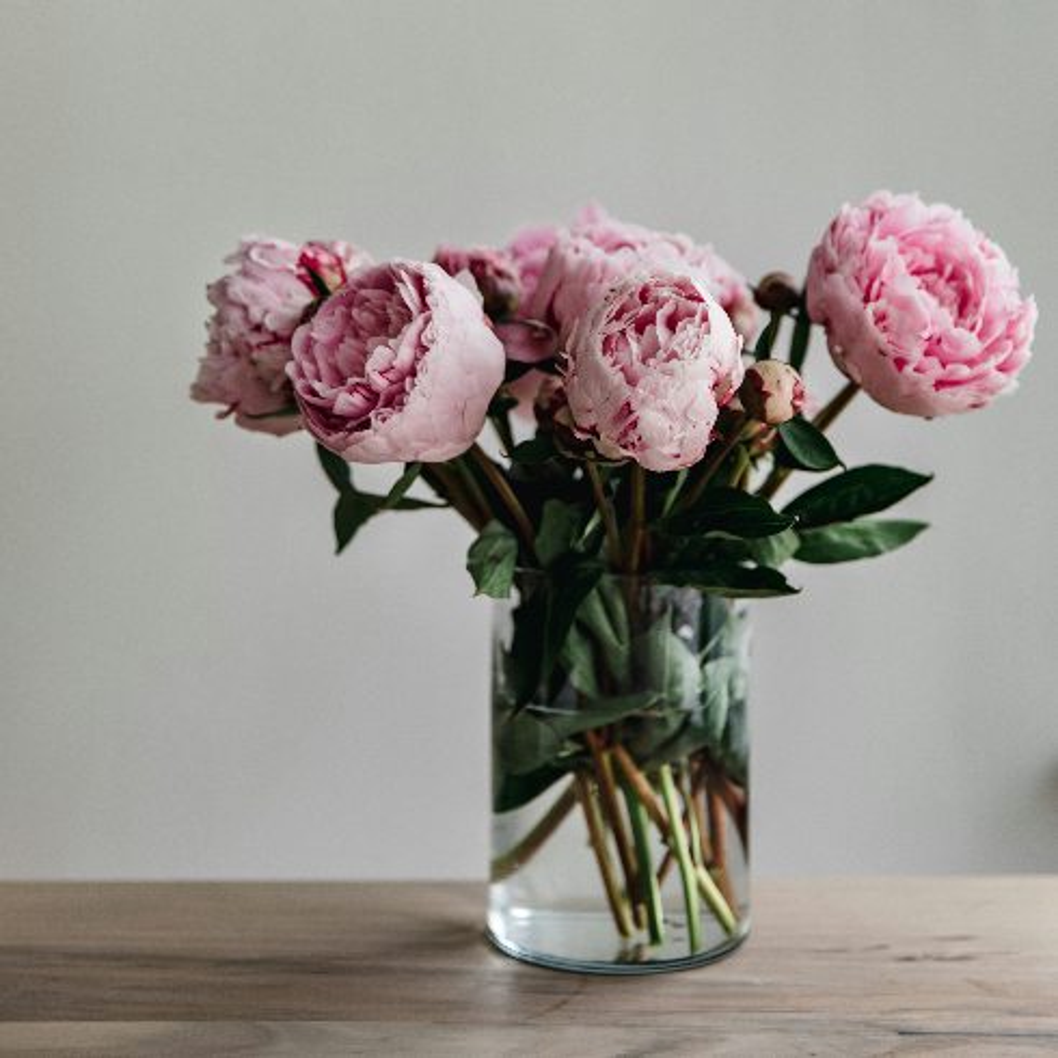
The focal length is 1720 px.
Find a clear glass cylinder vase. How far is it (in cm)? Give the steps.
Location: (618, 780)
Opposite edges: (614, 970), (627, 577)
Span in pixels = sqrt((627 - 614)**2 + (970 - 577)**2) = 393 px
Real span ~ 18.9 cm
Depth = focal length * real span / span in pixels = 1720 * 18.9 / 393 = 82.7 cm
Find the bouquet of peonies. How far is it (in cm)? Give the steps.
Location: (620, 484)
Opposite edges: (594, 212), (659, 944)
Span in pixels = sqrt((659 - 594)**2 + (944 - 212)**2) = 735 px
Real span ~ 33.5 cm
Depth = focal length * real span / span in pixels = 1720 * 33.5 / 735 = 78.4 cm
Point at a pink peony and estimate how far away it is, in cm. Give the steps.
Location: (918, 305)
Opposite edges: (834, 223), (1011, 389)
Span in pixels = sqrt((1011 - 834)**2 + (389 - 223)**2) = 243 px
Real span ~ 10.6 cm
Depth = focal length * real span / span in pixels = 1720 * 10.6 / 243 = 75.0 cm
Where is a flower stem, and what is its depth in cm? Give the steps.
Location: (616, 825)
Opposite edges: (592, 733), (644, 927)
Span in pixels = sqrt((644 - 592)**2 + (927 - 733)**2) = 201 px
Real span ~ 9.6 cm
Depth = focal length * real span / span in pixels = 1720 * 9.6 / 201 = 82.1 cm
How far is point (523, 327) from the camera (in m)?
0.800
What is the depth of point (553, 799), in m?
0.835
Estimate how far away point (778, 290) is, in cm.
82.2
